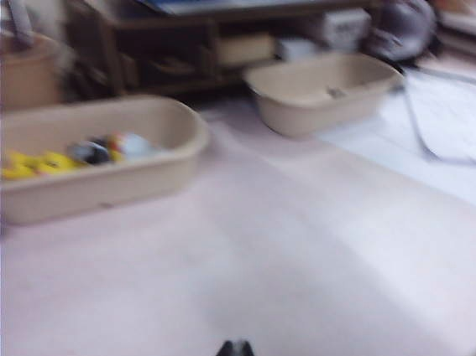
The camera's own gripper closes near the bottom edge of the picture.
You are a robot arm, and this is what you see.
1. What side-to-side motion aligns the claw with the yellow doll near (29, 162)?
Left: 193mm
2. The yellow doll near (29, 162) — how far ahead of the fingertips along the approach axis?
222mm
